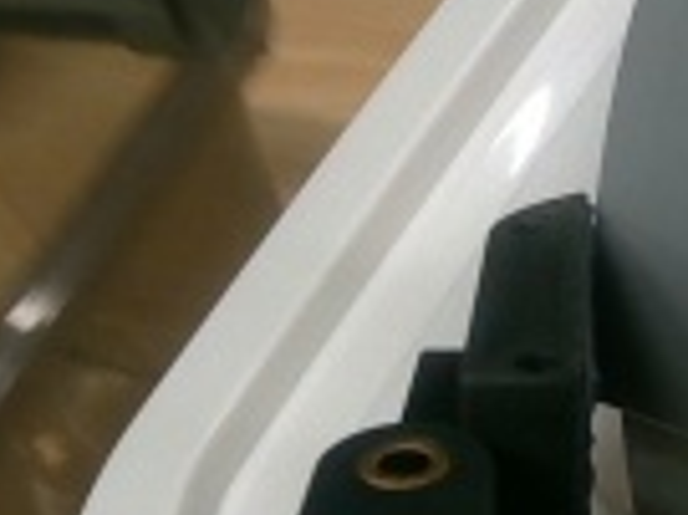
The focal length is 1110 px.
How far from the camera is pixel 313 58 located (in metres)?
0.413

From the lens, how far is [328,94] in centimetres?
39.7

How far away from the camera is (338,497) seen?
0.233 feet

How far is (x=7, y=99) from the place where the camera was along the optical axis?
17.78 inches

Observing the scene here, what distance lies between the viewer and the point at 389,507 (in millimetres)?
70

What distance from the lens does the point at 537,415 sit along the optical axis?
0.250ft

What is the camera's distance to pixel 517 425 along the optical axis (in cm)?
7.7

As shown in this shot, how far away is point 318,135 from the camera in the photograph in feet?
1.257
